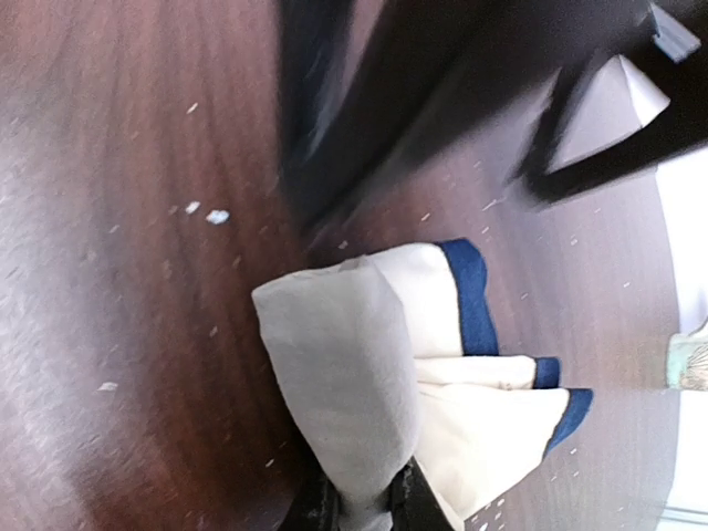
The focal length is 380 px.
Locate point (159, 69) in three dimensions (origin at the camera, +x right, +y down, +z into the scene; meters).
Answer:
(-0.056, -0.055, 0.086)

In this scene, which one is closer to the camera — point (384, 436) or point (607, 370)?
point (384, 436)

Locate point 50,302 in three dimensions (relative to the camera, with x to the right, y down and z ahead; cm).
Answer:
(-7.2, 0.9, 6.7)

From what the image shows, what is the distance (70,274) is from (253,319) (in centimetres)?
4.9

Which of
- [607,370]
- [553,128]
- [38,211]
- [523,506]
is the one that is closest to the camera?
[38,211]

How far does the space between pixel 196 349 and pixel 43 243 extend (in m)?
0.047

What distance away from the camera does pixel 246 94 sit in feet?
0.328

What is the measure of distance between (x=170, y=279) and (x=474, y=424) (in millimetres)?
98

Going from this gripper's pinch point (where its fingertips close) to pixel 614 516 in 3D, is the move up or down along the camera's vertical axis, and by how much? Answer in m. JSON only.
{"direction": "down", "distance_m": 0.186}

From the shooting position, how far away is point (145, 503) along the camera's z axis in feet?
0.234

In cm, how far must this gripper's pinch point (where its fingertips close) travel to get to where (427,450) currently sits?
2.0

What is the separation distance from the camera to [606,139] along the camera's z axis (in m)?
0.276

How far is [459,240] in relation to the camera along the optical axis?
0.435 ft

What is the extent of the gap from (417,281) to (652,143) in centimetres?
8.9

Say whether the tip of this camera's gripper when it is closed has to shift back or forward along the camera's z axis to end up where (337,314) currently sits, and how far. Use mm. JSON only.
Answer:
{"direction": "back", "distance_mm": 23}

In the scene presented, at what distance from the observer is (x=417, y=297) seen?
113mm

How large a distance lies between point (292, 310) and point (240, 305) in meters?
0.028

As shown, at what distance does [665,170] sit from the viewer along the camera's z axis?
0.405 metres

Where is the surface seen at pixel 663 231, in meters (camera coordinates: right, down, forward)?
(0.402, -0.041, 0.383)

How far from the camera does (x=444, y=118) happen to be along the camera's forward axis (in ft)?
0.114

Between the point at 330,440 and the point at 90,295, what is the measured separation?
64 mm

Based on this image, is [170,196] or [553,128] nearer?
[170,196]

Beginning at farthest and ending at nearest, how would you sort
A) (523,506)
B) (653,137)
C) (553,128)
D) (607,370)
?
(607,370), (523,506), (553,128), (653,137)

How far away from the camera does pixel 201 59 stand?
3.65 inches

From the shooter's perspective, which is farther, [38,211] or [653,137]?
[653,137]

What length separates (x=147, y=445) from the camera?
7.5 centimetres

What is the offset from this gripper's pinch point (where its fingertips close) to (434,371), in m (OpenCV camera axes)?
(0.021, -0.021, 0.019)
